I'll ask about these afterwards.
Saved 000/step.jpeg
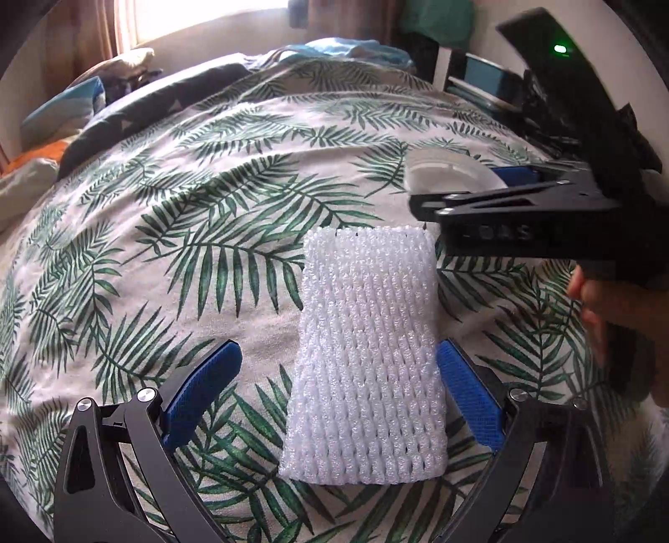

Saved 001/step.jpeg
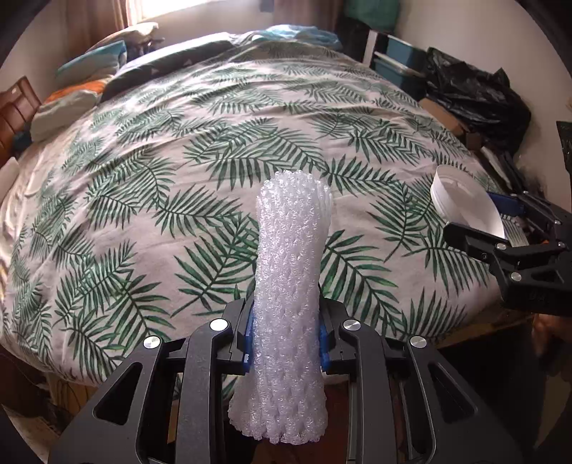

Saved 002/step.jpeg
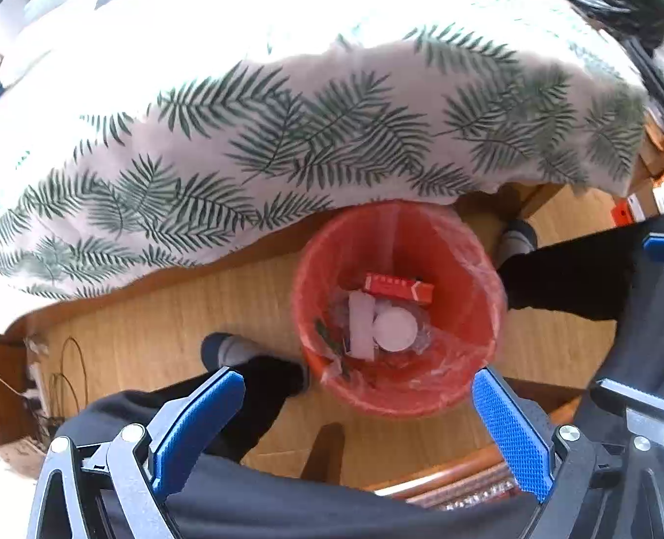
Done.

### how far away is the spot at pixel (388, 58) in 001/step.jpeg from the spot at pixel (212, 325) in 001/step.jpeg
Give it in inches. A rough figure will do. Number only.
69

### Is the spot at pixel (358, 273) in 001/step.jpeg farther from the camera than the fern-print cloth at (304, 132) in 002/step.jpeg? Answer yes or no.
No.

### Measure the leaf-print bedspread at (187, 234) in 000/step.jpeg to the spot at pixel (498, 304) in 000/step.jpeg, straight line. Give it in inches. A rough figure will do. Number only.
9

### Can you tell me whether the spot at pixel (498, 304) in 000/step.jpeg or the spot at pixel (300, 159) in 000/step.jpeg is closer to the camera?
spot at pixel (498, 304) in 000/step.jpeg

